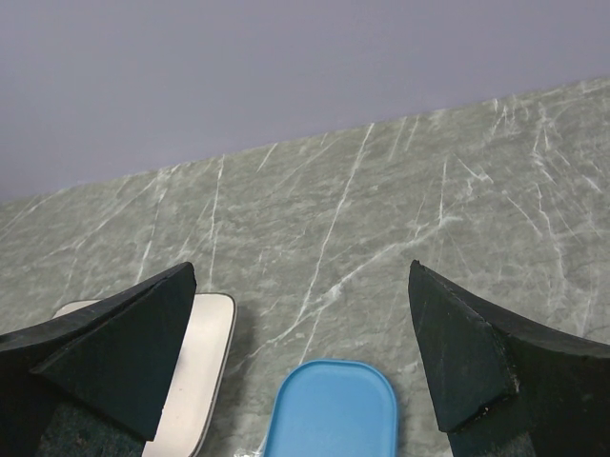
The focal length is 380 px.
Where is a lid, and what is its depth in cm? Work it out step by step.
Pixel: (334, 408)
Edges: (274, 408), (397, 408)
Apparent size = 397 − 274 = 123 px
Real size ≈ 10.3 cm
Distance from the camera = focal length × real size / apparent size = 380 × 10.3 / 123 = 31.8 cm
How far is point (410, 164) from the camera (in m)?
0.459
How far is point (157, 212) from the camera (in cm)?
56.0
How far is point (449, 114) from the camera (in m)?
0.495
